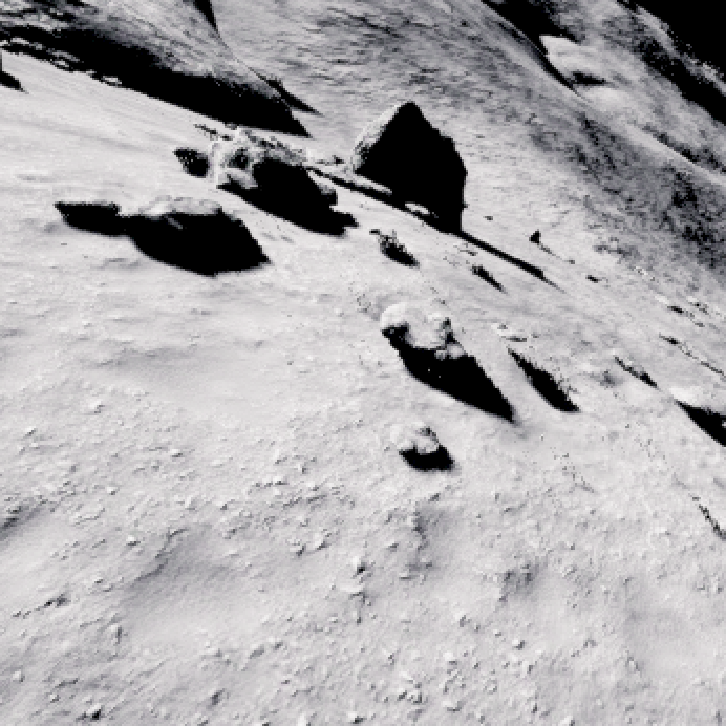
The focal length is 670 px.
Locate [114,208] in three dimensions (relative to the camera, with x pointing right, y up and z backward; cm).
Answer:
(-320, 209, -947)

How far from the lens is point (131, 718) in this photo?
459 centimetres

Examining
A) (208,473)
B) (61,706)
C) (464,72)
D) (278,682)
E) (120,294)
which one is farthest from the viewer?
(464,72)

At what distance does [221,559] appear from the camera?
5590 mm

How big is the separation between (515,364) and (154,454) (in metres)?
5.43

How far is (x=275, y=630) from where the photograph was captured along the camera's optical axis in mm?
5234

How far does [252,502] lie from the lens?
20.0ft

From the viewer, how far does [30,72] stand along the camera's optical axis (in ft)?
53.7

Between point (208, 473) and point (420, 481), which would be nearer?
point (208, 473)

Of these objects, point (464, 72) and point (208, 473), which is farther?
point (464, 72)

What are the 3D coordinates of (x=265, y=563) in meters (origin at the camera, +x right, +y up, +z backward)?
(-0.71, -1.55, -5.65)

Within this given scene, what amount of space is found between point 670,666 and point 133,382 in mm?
5659

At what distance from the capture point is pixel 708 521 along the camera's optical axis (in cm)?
747

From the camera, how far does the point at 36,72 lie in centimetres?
1684

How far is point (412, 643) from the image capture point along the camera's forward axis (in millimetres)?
5449

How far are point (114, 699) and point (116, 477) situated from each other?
182 cm

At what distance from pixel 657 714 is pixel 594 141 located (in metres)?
75.9

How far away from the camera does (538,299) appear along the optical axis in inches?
527

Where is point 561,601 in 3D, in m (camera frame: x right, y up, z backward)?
(1.86, -2.17, -6.13)

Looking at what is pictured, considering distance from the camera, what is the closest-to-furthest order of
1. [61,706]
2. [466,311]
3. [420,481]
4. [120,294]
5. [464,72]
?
[61,706] → [420,481] → [120,294] → [466,311] → [464,72]

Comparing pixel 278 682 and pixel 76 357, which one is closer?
pixel 278 682

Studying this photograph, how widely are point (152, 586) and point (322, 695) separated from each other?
1443 millimetres

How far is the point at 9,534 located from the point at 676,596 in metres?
5.82
